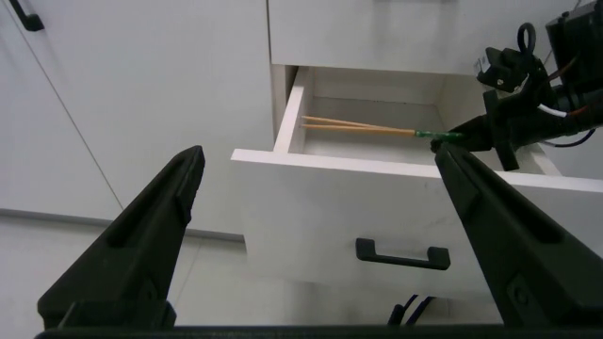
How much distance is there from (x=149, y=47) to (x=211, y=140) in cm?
17.6

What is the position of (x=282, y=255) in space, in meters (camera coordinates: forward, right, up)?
(0.387, -0.022, -0.102)

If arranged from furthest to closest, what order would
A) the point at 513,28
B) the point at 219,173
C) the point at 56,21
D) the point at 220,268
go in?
the point at 220,268 > the point at 219,173 > the point at 56,21 > the point at 513,28

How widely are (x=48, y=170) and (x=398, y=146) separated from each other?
2.450 feet

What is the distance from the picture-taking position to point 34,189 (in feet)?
2.392

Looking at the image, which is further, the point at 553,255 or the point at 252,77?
the point at 252,77

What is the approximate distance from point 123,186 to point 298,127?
456mm

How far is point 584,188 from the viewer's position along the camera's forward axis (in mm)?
270

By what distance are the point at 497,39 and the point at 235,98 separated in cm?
38.0

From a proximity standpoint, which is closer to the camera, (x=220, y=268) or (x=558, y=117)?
(x=558, y=117)

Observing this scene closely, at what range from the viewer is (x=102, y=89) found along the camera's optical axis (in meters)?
0.521

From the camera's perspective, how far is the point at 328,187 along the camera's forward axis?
1.003 feet

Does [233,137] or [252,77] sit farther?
[233,137]

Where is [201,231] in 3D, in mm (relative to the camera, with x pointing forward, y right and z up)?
(813, -259, -149)

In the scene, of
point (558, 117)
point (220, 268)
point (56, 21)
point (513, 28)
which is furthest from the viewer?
point (220, 268)

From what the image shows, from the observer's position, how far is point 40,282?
2.599 ft

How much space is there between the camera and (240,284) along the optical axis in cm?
74.9

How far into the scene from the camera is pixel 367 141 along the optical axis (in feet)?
1.981

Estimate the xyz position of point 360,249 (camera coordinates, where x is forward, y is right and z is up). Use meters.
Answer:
(0.345, 0.068, -0.083)

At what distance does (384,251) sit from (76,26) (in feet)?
1.763

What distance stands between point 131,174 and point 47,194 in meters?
0.265

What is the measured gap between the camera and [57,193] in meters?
0.726

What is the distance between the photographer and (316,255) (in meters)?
0.379
